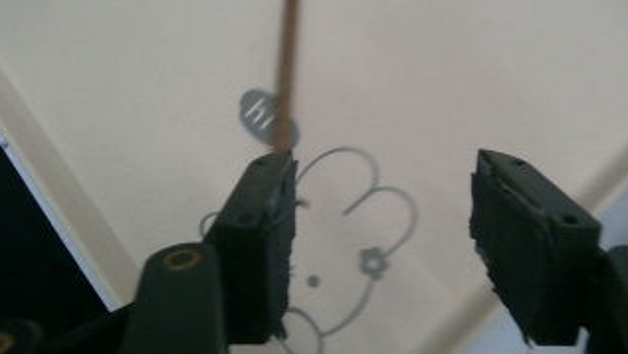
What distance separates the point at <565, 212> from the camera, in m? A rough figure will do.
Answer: 0.07 m
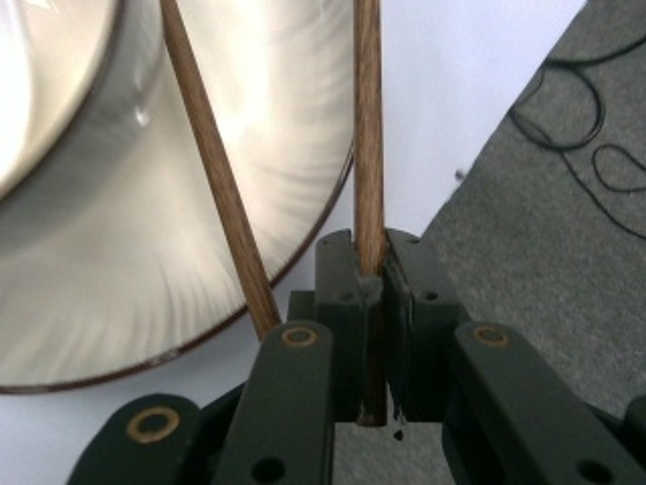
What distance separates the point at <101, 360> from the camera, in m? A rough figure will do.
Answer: 0.12 m
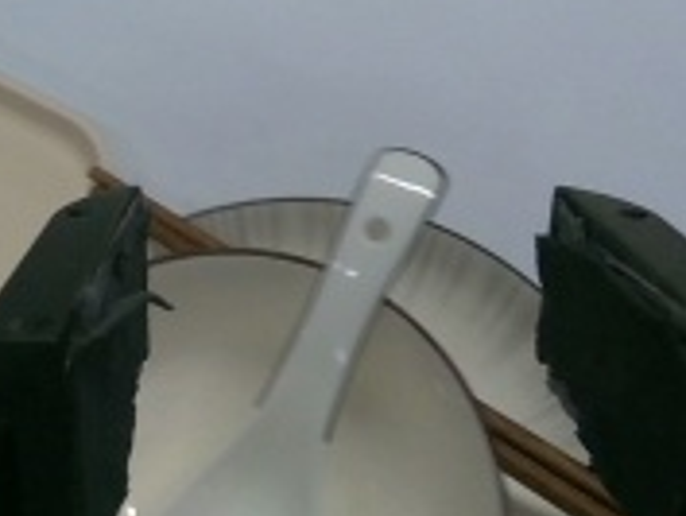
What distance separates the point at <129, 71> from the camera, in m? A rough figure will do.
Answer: 0.32 m
